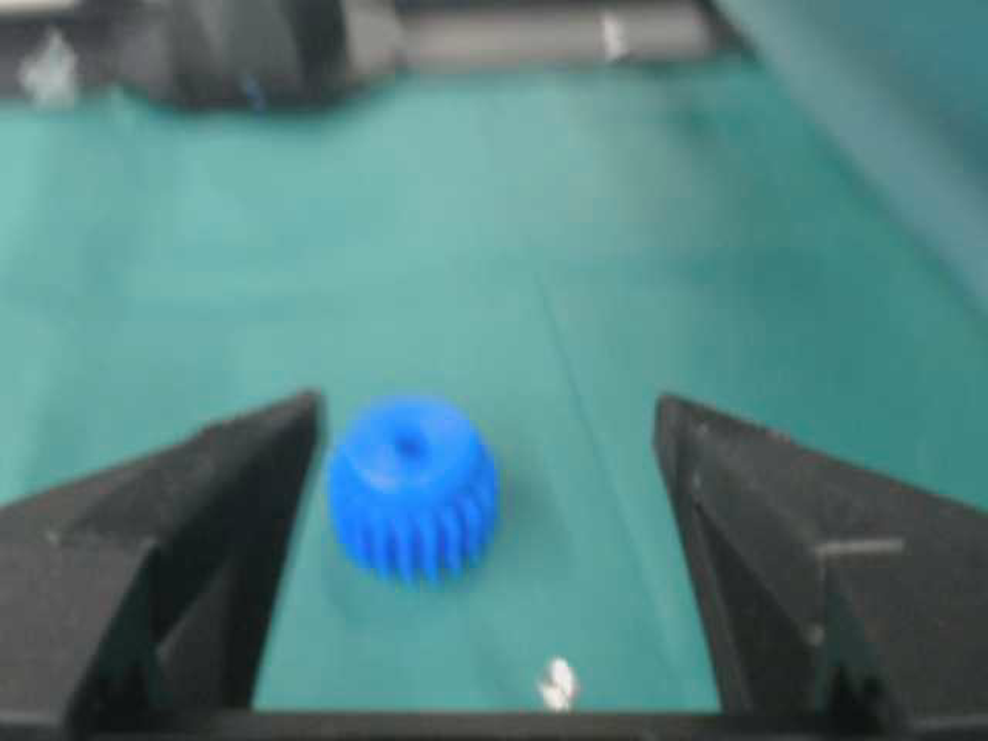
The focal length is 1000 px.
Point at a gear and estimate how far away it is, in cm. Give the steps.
Position in the image: (412, 488)
Edge pixels: (413, 399), (413, 582)
Apparent size = 582 - 399 = 183 px
Actual size ≈ 7.0 cm
Distance from the camera = focal length * actual size / apparent size = 1000 * 7.0 / 183 = 38.3 cm
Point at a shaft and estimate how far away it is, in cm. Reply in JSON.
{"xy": [559, 680], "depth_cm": 30.5}
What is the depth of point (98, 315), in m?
0.498
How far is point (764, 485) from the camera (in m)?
0.113
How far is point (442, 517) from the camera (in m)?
0.367
